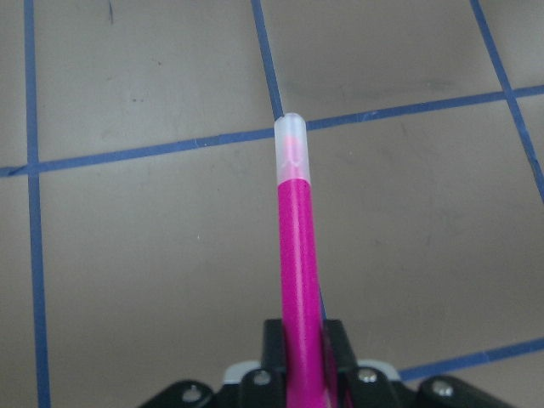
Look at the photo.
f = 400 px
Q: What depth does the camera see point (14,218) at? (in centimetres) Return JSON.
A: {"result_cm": 36.3}
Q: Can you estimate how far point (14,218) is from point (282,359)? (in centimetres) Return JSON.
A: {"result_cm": 34.0}
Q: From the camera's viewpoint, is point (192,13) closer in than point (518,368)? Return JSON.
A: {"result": false}
